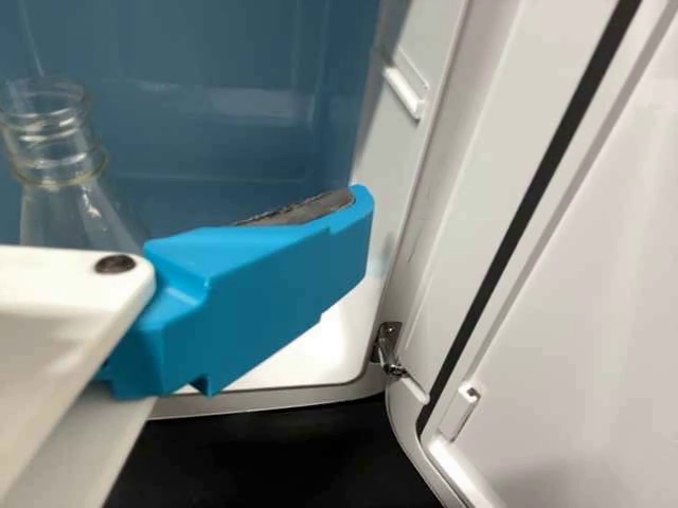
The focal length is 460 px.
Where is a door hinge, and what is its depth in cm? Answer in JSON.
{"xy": [389, 330], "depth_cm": 24.4}
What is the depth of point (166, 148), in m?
0.377
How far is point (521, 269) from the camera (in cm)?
16.0
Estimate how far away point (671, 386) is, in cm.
13.5
